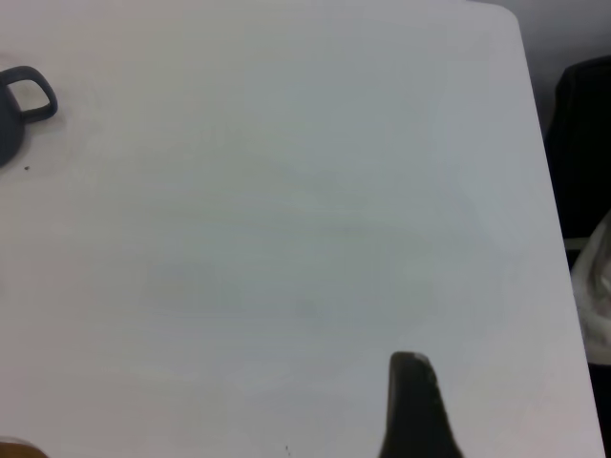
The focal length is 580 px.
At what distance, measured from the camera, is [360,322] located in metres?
0.481

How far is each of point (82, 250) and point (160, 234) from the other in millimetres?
66

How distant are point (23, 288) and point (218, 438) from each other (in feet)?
0.665

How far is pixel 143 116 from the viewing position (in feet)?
1.890

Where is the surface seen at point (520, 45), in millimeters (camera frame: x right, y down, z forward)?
(249, -214, 663)

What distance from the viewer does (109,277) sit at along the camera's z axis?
19.21 inches

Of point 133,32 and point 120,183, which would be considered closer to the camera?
point 120,183

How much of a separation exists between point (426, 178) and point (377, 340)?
0.571 feet

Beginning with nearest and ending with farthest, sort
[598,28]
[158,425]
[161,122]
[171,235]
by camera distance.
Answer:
1. [158,425]
2. [171,235]
3. [161,122]
4. [598,28]

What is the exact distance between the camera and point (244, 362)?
45.9 cm

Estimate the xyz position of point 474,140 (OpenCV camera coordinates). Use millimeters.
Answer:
(176, -94, 589)

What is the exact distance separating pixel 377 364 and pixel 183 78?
13.84 inches

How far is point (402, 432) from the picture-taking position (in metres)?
0.094

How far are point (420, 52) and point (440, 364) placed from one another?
0.356m

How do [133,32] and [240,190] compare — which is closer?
[240,190]

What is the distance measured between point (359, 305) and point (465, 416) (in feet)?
0.386

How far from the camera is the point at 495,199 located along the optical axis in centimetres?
55.3

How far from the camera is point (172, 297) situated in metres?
0.483

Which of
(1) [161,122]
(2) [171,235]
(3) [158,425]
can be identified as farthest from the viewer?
(1) [161,122]

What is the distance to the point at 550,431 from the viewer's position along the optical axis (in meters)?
0.447

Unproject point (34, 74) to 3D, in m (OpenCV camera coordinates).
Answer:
(-0.239, -0.144, 0.528)

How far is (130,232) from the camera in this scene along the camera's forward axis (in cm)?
51.1

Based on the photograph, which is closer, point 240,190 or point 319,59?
point 240,190
